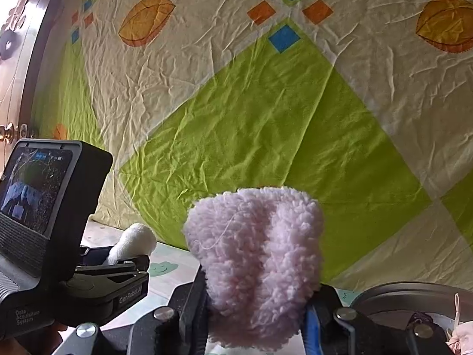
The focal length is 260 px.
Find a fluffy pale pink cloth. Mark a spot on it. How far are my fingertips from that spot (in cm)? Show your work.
Where the fingertips would meet: at (254, 267), depth ≈ 12.9 cm
Fluffy pale pink cloth: at (253, 239), depth ≈ 10.5 cm
Ahead = object depth - fingertip depth = 10.5 - 12.9 = -2.4 cm
Right of the fingertips ≈ -0.1 cm
Down from the fingertips ≈ -1.9 cm
Distance = √(ahead² + right² + down²) = √((-2.4)² + (-0.1)² + (-1.9)²) = 3.1 cm
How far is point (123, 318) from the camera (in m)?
0.259
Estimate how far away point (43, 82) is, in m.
0.565
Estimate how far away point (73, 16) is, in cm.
50.0
